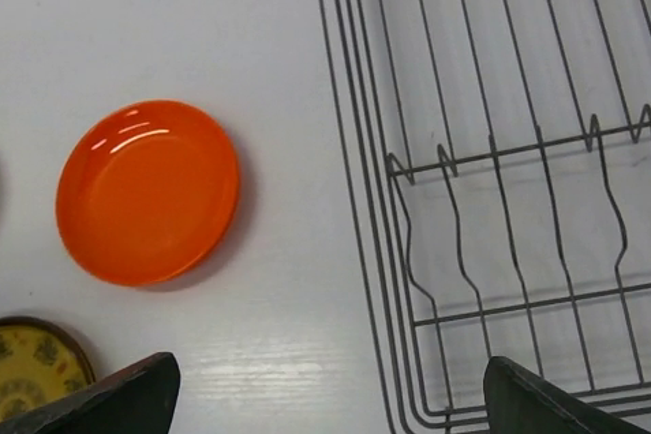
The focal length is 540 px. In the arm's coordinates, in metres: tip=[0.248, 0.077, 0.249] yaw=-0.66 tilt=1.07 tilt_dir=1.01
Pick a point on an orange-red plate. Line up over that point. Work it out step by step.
Orange-red plate: at (150, 180)
Where the gripper would land: (401, 389)
Error right in the image: about -0.195 m
Error up in the image: about 0.164 m
Image right, in the arm's axes = (cos(yaw), sin(yaw)) = (cos(-0.66), sin(-0.66)) = (0.790, -0.613)
Image up, in the arm's axes = (-sin(yaw), cos(yaw)) = (0.613, 0.790)
Move = error right * image right + error up * image up = -0.195 * (0.790, -0.613) + 0.164 * (0.613, 0.790) = (-0.054, 0.249) m
Target = tip + move = (0.248, 0.077) + (-0.054, 0.249) = (0.194, 0.326) m
Distance to move = sqrt((-0.054)^2 + 0.249^2) = 0.255 m
Already lined up (within 0.02 m)? 0.255 >= 0.02, so no
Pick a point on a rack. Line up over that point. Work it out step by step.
Rack: at (557, 210)
Where the gripper would land: (401, 389)
Error right in the image: about 0.113 m
Error up in the image: about 0.124 m
Image right, in the arm's axes = (cos(yaw), sin(yaw)) = (cos(-0.66), sin(-0.66)) = (0.790, -0.613)
Image up, in the arm's axes = (-sin(yaw), cos(yaw)) = (0.613, 0.790)
Move = error right * image right + error up * image up = 0.113 * (0.790, -0.613) + 0.124 * (0.613, 0.790) = (0.165, 0.029) m
Target = tip + move = (0.248, 0.077) + (0.165, 0.029) = (0.413, 0.106) m
Distance to move = sqrt(0.165^2 + 0.029^2) = 0.168 m
Already lined up (within 0.02 m)? 0.168 >= 0.02, so no
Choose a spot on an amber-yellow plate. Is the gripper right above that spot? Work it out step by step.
Amber-yellow plate: at (14, 365)
Where the gripper would land: (401, 389)
Error right in the image: about -0.298 m
Error up in the image: about 0.018 m
Image right, in the arm's axes = (cos(yaw), sin(yaw)) = (cos(-0.66), sin(-0.66)) = (0.790, -0.613)
Image up, in the arm's axes = (-sin(yaw), cos(yaw)) = (0.613, 0.790)
Move = error right * image right + error up * image up = -0.298 * (0.790, -0.613) + 0.018 * (0.613, 0.790) = (-0.224, 0.197) m
Target = tip + move = (0.248, 0.077) + (-0.224, 0.197) = (0.024, 0.274) m
Distance to move = sqrt((-0.224)^2 + 0.197^2) = 0.298 m
Lined up (within 0.02 m)? 0.298 >= 0.02, so no
